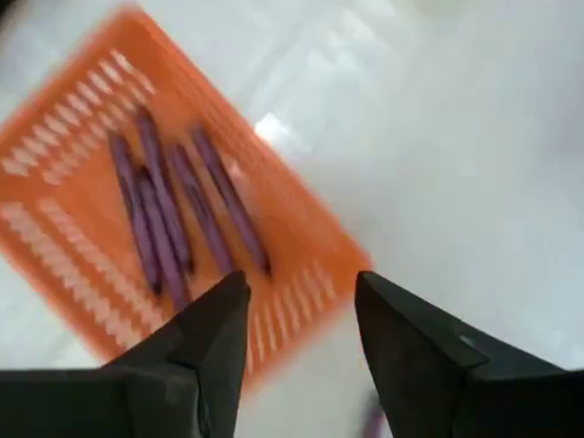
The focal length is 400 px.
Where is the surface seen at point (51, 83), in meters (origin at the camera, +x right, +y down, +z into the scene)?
(-0.101, -0.057, 0.159)

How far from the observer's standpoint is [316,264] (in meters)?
0.207

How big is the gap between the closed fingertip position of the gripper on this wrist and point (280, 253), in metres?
0.101

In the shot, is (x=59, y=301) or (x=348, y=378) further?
(x=348, y=378)

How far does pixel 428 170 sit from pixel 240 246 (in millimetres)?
109

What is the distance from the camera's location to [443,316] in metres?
0.079

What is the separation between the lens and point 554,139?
8.57 inches

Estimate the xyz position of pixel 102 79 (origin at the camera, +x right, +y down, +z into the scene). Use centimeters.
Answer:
(-8.6, -6.3, 17.3)

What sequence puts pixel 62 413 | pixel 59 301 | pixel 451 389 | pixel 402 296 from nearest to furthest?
pixel 62 413
pixel 451 389
pixel 402 296
pixel 59 301

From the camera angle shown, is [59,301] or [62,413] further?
[59,301]

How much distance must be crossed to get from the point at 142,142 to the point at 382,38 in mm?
139

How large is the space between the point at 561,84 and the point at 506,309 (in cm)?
12.3

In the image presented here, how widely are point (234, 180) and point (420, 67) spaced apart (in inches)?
4.57

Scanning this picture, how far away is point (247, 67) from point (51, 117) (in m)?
0.101

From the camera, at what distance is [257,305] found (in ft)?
0.672

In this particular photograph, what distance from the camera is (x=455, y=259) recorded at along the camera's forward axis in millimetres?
217

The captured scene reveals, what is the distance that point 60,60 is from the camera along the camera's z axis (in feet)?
0.683

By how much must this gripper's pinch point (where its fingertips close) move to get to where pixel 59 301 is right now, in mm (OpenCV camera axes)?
(-104, 16, 54)

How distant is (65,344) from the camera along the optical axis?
21.0 cm

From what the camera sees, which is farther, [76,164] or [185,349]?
[76,164]

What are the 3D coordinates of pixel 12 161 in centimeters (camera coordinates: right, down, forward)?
(-12.8, -2.7, 17.1)

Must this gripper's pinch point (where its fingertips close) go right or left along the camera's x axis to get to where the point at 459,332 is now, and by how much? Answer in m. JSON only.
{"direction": "right", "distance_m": 0.027}

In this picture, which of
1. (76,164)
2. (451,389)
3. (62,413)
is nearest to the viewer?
(62,413)

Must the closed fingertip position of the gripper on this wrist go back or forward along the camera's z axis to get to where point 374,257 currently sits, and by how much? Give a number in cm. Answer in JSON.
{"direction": "forward", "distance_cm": 10.6}

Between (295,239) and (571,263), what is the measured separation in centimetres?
14.9

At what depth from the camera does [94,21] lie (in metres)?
0.208

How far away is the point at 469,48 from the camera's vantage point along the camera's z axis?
0.215m
